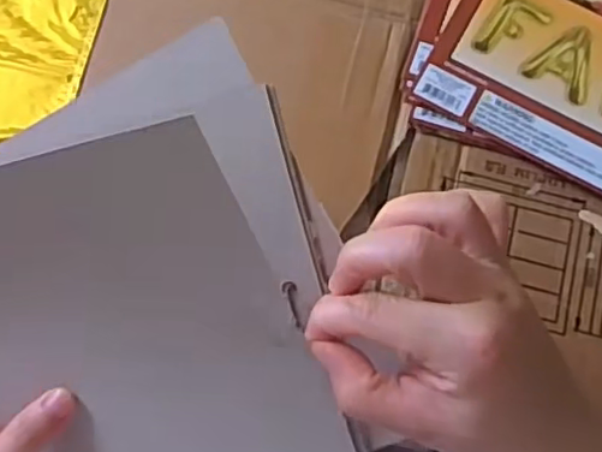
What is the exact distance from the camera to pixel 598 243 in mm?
450

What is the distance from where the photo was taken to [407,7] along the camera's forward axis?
0.469 m

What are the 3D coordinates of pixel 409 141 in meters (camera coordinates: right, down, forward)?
(0.065, -0.053, 0.452)

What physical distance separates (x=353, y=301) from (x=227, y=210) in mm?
184

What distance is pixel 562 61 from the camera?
0.463 m

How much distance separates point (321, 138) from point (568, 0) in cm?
18.3

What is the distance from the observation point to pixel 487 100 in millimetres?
452

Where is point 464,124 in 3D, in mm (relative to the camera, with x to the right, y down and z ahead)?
(97, -63, 448)

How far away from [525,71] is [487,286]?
24.2 cm

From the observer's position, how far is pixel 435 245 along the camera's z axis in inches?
9.93

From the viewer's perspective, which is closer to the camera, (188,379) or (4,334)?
(4,334)

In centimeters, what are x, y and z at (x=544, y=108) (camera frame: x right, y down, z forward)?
(14.6, -7.3, 45.6)

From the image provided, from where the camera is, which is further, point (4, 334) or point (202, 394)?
point (202, 394)

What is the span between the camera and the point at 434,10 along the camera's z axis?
1.514ft

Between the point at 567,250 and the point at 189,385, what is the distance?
0.241m

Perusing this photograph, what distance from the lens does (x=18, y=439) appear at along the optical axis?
0.308 metres

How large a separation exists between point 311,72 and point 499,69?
0.379ft

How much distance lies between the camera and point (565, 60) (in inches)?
18.24

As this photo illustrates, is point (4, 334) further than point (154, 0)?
No

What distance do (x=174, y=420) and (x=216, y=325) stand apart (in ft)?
0.206

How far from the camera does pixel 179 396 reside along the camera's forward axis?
439 millimetres
